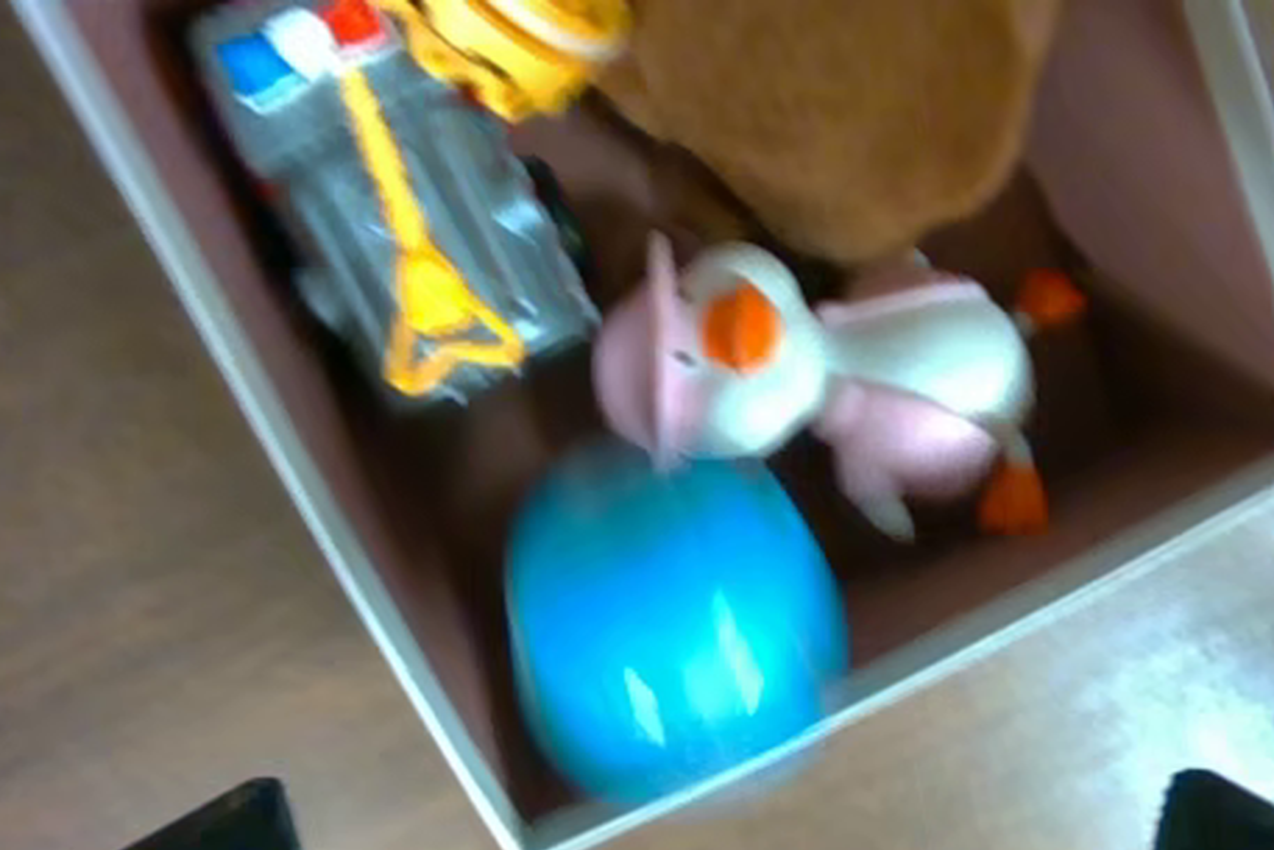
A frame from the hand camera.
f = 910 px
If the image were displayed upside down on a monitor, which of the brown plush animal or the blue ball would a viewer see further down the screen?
The brown plush animal

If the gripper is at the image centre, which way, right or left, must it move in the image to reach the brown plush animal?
Right

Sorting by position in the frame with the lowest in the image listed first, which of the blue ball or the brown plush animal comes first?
The blue ball

